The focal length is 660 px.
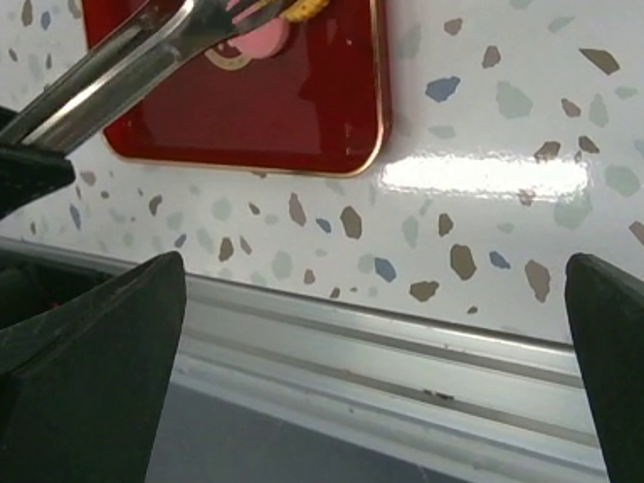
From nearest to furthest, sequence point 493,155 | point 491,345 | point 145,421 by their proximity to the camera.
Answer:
point 145,421
point 493,155
point 491,345

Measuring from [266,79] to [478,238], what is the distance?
0.508 feet

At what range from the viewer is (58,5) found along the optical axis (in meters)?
0.497

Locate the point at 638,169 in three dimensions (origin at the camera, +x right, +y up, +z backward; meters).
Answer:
(0.134, 0.030, -0.269)

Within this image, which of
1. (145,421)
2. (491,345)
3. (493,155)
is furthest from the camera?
(491,345)

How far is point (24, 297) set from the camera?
579 millimetres

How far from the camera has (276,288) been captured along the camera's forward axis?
43.0 centimetres

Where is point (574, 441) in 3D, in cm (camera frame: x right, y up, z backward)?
(12.4, -9.8, -32.2)

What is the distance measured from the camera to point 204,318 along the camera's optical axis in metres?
0.483

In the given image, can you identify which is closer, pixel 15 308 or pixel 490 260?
pixel 490 260

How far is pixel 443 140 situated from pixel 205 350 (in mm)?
253

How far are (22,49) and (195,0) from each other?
32.2cm

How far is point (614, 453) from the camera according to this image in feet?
0.389

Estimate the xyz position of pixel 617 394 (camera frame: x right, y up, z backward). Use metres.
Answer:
(0.053, -0.027, -0.115)

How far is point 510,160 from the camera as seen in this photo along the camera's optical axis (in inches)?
12.00

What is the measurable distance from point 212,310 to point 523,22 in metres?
0.291

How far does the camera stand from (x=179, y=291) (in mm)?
152

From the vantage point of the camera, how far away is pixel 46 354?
0.095m

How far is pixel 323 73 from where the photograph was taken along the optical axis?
1.172 feet

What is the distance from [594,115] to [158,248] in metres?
0.331

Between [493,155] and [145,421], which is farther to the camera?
[493,155]

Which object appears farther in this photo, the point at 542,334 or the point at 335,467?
the point at 335,467

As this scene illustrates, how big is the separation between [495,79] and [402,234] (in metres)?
0.099
